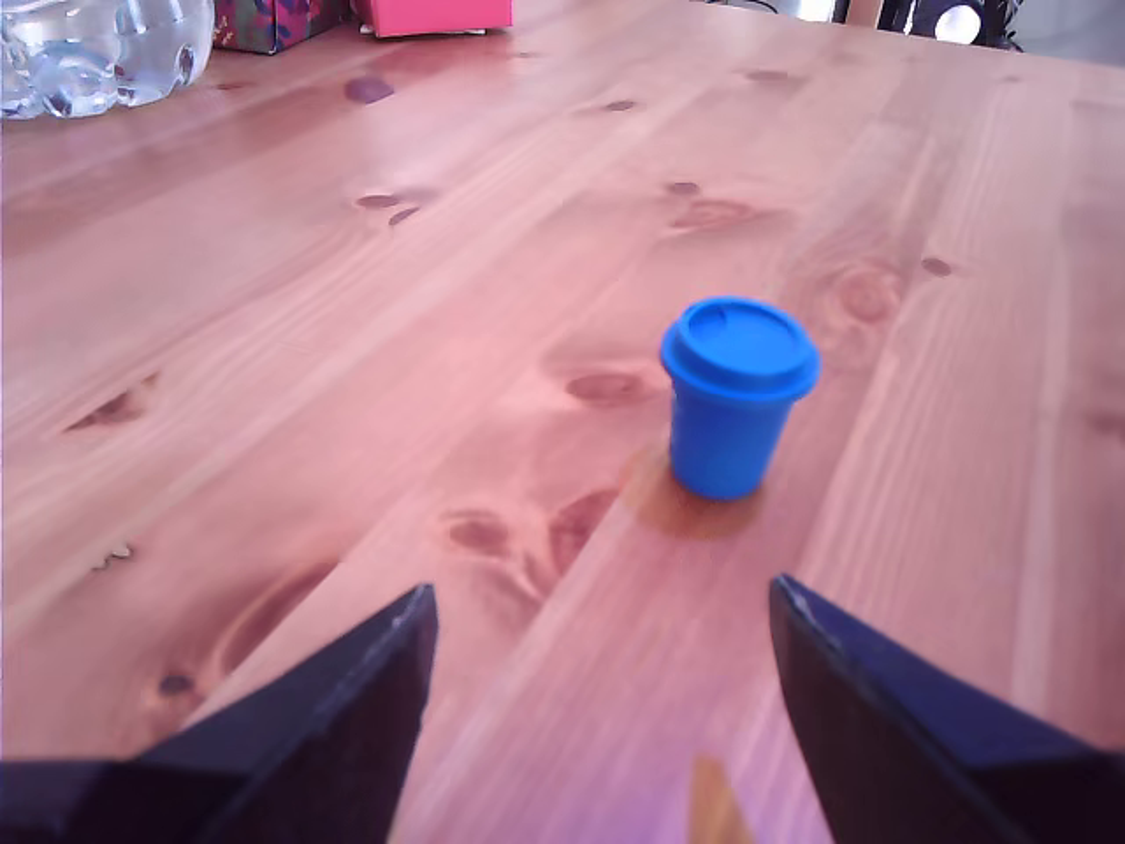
At its longest, the small blue coffee capsule measures roughly 0.048 m.
Measured from the camera, the farther of the reddish-brown wooden table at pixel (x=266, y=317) and the small blue coffee capsule is the reddish-brown wooden table.
The actual distance between the small blue coffee capsule at pixel (x=739, y=401) and the reddish-brown wooden table is close to 0.162 m.
In reality, the small blue coffee capsule is 0.032 m wide.
